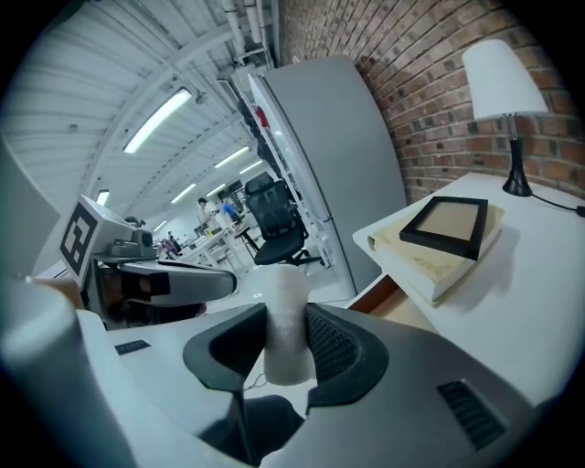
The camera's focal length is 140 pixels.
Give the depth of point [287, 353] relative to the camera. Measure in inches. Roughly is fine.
~3 inches
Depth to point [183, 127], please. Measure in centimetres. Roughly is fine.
~180 centimetres
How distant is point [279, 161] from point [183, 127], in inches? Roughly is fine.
~98 inches
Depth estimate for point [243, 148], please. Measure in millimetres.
~3457 millimetres
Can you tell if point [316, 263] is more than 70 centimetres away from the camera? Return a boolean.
true
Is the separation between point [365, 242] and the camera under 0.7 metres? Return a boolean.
true
